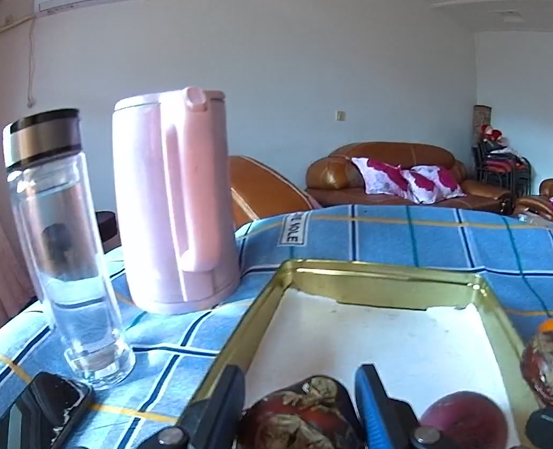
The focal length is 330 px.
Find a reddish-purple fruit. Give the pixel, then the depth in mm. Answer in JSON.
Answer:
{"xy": [466, 423], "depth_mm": 112}

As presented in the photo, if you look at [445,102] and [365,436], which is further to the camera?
[445,102]

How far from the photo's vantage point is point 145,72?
2051 millimetres

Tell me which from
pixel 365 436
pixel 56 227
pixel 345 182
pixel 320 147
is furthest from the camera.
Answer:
pixel 320 147

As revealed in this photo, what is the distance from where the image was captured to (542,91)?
2.906 m

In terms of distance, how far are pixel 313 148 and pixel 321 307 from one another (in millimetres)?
2654

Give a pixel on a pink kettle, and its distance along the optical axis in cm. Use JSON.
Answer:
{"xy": [173, 199], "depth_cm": 28.9}

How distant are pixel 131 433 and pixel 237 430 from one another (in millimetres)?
138

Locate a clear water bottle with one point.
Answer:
(61, 252)

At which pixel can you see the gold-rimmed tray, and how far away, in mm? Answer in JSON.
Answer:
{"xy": [378, 276], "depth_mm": 297}

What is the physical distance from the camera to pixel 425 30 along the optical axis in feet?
10.301

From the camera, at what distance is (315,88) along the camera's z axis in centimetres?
271.1

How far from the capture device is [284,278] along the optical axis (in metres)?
0.307

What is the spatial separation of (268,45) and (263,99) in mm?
487

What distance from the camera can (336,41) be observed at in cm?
269.1

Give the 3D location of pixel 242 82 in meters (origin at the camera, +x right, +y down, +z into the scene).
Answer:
(-0.276, -1.137, 2.411)

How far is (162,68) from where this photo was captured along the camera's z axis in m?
2.096

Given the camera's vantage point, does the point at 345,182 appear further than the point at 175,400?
Yes

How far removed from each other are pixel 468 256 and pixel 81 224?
424mm

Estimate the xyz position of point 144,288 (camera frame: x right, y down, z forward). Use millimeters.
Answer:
(-145, 64, 330)

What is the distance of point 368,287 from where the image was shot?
303mm
